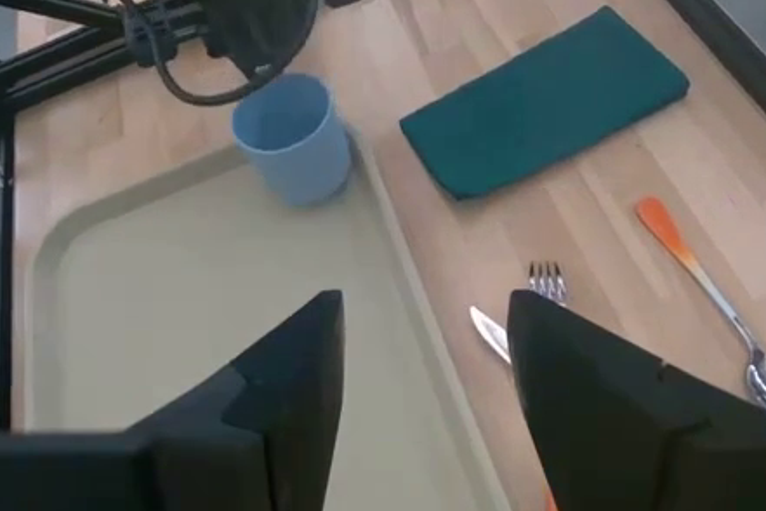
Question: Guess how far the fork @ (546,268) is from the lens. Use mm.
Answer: Its depth is about 453 mm.

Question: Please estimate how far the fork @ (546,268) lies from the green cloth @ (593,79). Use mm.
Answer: Looks like 188 mm.

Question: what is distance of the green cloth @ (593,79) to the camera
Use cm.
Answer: 51.1 cm from the camera.

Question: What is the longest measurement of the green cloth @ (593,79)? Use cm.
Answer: My estimate is 23.0 cm.

